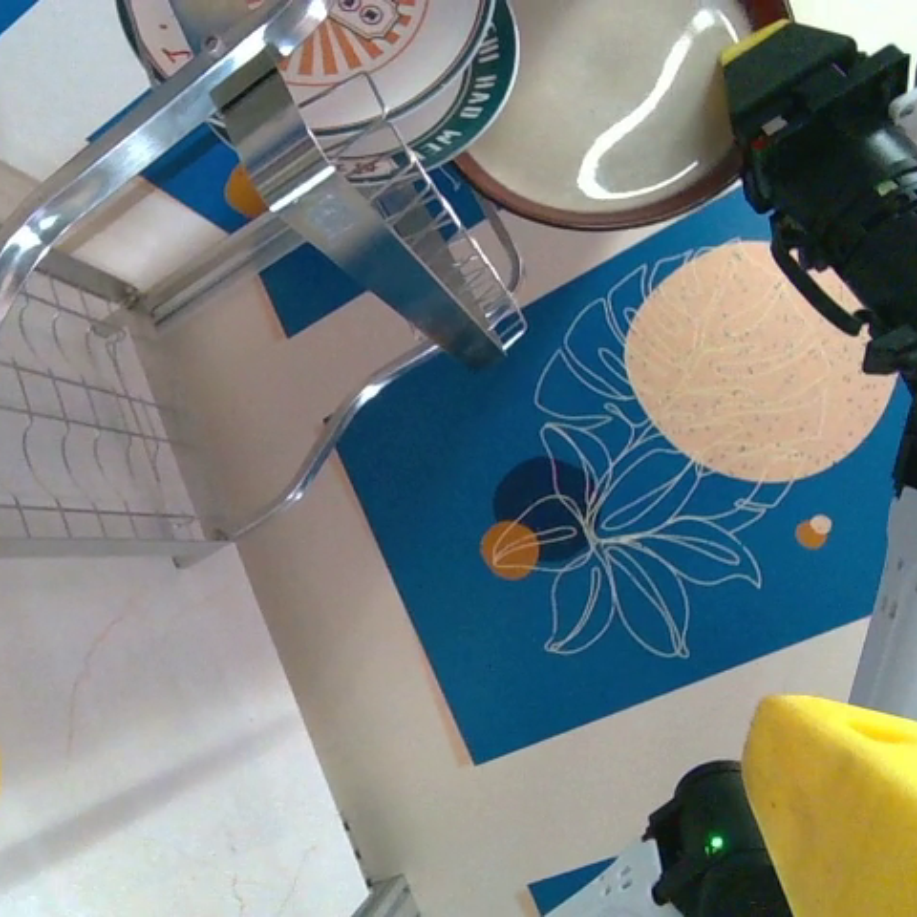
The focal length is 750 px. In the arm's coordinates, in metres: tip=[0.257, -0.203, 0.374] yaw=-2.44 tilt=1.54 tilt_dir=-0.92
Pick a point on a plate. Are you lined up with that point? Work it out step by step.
Plate: at (610, 138)
Going straight down, the gripper lands: left of the image
Gap right in the image ~ 0.055 m
Gap up in the image ~ 0.392 m
Image right, in the arm's axes = (cos(yaw), sin(yaw)) = (cos(-2.44), sin(-2.44)) = (-0.764, -0.645)
Image up, in the arm's axes = (-sin(yaw), cos(yaw)) = (0.645, -0.764)
Move = gap right * image right + gap up * image up = 0.055 * (-0.764, -0.645) + 0.392 * (0.645, -0.764) = (0.211, -0.335) m
Goal = tip + move = (0.257, -0.203) + (0.211, -0.335) = (0.468, -0.538) m
Length of the move = sqrt(0.211**2 + (-0.335)**2) = 0.396 m
Lined up (within 0.02 m)? 0.396 >= 0.02, so no
